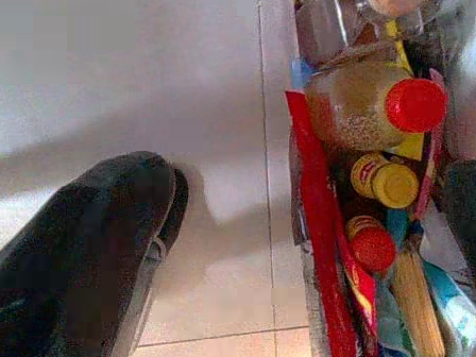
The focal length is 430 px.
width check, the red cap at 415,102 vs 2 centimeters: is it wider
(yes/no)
yes

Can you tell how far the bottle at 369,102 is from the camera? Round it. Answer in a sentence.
The depth is 33 centimeters.

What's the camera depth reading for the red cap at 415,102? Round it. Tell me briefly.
Roughly 30 centimeters from the viewpoint.

